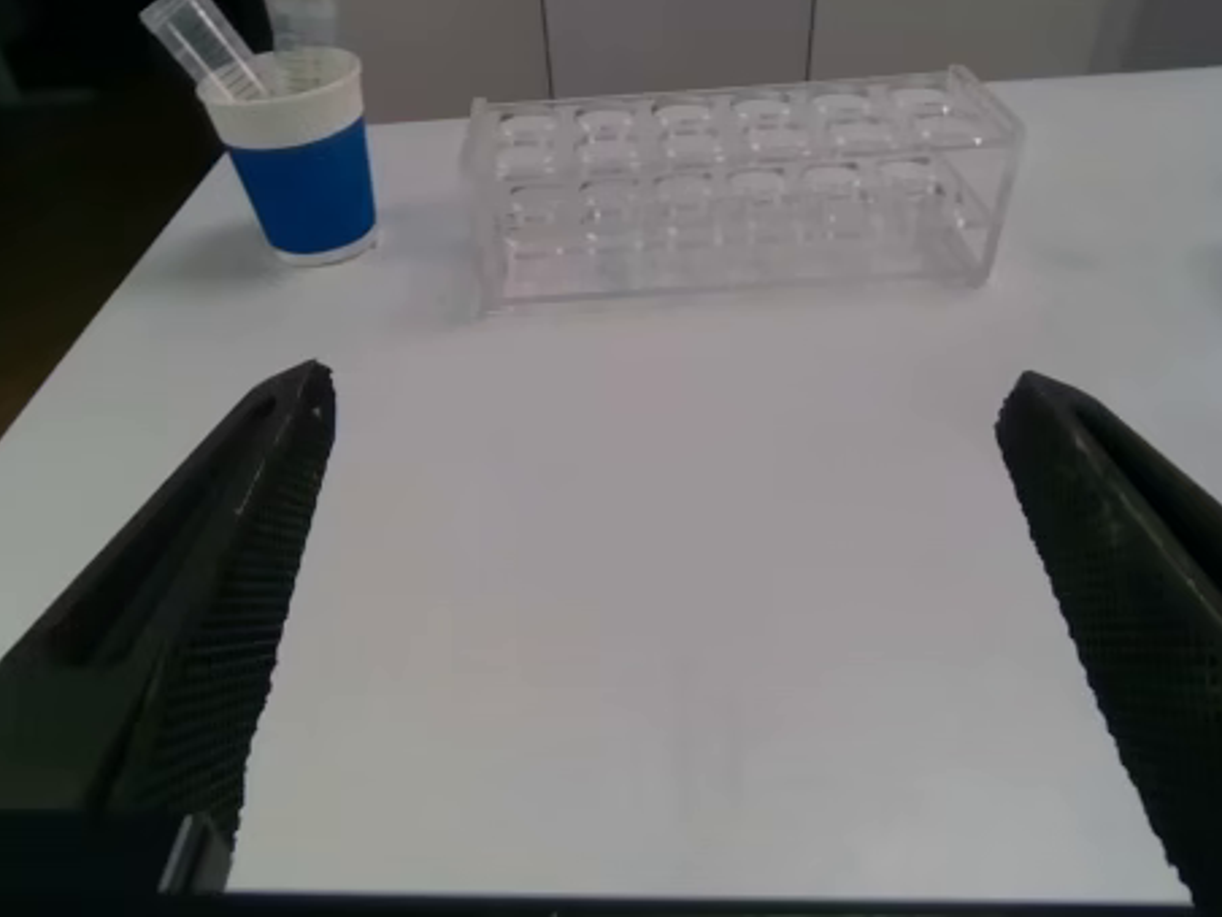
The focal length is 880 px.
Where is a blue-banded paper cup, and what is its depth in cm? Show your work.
Location: (290, 133)
Opposite edges: (284, 96), (333, 262)
Size in the image = √((333 - 284)² + (262 - 96)²) = 173 px
True size ≈ 8.8 cm
Depth = focal length · true size / size in the image = 880 · 8.8 / 173 = 44.8 cm
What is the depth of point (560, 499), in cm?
31.8
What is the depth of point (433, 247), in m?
0.47
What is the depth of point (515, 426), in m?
0.35
